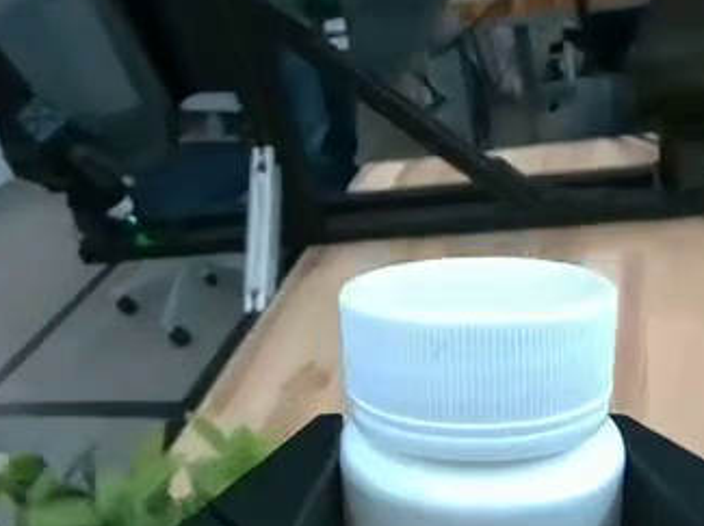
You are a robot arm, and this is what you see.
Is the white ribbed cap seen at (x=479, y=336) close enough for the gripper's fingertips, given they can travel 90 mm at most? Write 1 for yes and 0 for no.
1

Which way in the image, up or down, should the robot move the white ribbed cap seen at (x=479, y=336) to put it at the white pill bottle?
down

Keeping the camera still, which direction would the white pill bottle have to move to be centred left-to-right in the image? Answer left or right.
left

